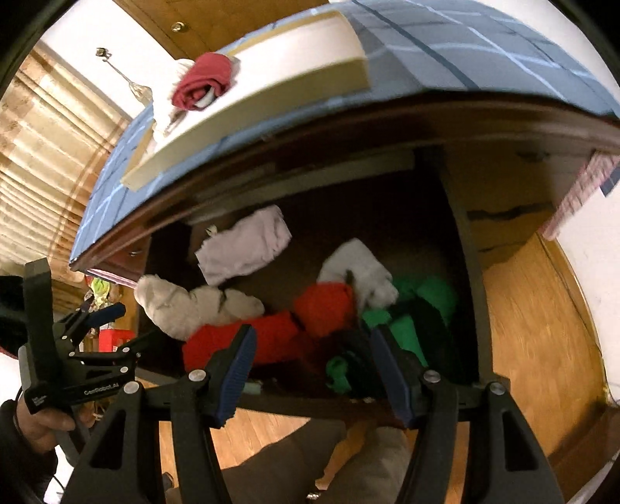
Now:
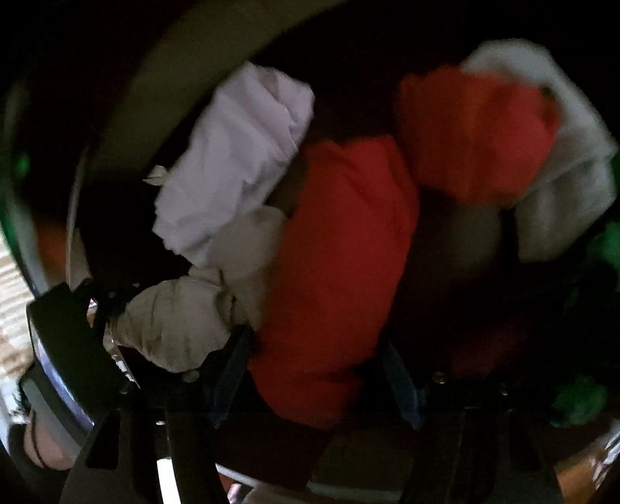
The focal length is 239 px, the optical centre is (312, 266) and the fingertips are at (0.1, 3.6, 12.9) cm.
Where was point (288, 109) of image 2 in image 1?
[276, 240]
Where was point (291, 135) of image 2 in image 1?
[273, 252]
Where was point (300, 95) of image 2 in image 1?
[284, 236]
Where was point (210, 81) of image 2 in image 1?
[257, 202]
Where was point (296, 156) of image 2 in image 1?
[272, 261]
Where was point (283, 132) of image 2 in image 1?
[270, 249]
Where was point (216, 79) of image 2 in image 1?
[260, 203]
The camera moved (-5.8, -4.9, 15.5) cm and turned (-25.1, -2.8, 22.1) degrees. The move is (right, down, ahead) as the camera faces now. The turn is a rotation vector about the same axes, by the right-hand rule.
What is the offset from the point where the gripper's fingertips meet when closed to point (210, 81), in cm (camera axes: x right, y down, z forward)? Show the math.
Match in image 1: (257, 202)
Lens distortion: too large to triangulate
Depth: about 12.7 cm
Right of the camera: about -7.6 cm
Down from the camera: about -13.9 cm
From the fingertips = (right, down, depth) - fingertips = (-7.6, -13.9, 12.7) - (0.1, 3.6, 12.9) = (-7.7, -17.5, -0.2) cm
Would closing now pinch that exact spot? no
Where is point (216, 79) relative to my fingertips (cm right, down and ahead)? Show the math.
Match in image 1: (260, 203)
Lens distortion: too large to triangulate
Depth: about 12.7 cm
Right of the camera: about -7.2 cm
Down from the camera: about -14.0 cm
From the fingertips = (right, down, depth) - fingertips = (-7.2, -14.0, 12.7) - (0.1, 3.6, 12.9) = (-7.3, -17.6, -0.2) cm
Would closing now pinch that exact spot? no
